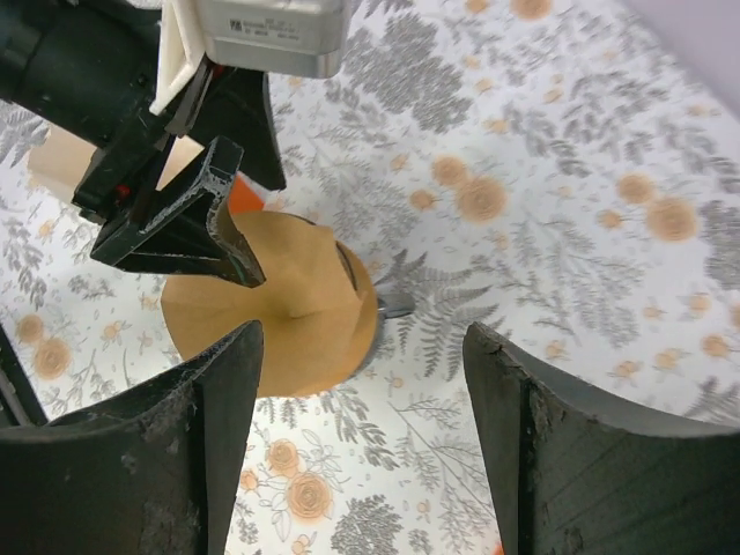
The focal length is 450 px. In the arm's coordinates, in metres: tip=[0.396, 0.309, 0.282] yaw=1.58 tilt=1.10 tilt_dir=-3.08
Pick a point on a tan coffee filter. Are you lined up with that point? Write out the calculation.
Tan coffee filter: pixel (319, 323)
Spot straight below the gripper: (390, 360)
Offset right in the image ≈ -0.038 m
Offset up in the image ≈ 0.018 m
Image right, in the arm's axes = (cos(yaw), sin(yaw)) = (cos(1.58), sin(1.58)) = (-0.009, 1.000)
Image up, in the arm's axes = (-sin(yaw), cos(yaw)) = (-1.000, -0.009)
Move = offset right * image right + offset up * image up = -0.038 * (-0.009, 1.000) + 0.018 * (-1.000, -0.009) = (-0.018, -0.038) m
New position = tip + move = (0.396, 0.309) + (-0.018, -0.038) = (0.378, 0.271) m
Length of the move = sqrt((-0.018)^2 + (-0.038)^2) = 0.042 m
Lined up (within 0.02 m)? 0.042 >= 0.02, so no
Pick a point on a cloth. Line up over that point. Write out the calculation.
Cloth: pixel (525, 168)
Spot straight below the gripper: (390, 360)
Offset right in the image ≈ 0.134 m
Offset up in the image ≈ 0.179 m
Image right, in the arm's axes = (cos(yaw), sin(yaw)) = (cos(1.58), sin(1.58)) = (-0.009, 1.000)
Image up, in the arm's axes = (-sin(yaw), cos(yaw)) = (-1.000, -0.009)
Move = offset right * image right + offset up * image up = 0.134 * (-0.009, 1.000) + 0.179 * (-1.000, -0.009) = (-0.180, 0.132) m
New position = tip + move = (0.396, 0.309) + (-0.180, 0.132) = (0.216, 0.441) m
Length of the move = sqrt((-0.180)^2 + 0.132^2) = 0.223 m
Lined up to begin with (within 0.02 m)? 0.223 >= 0.02, so no
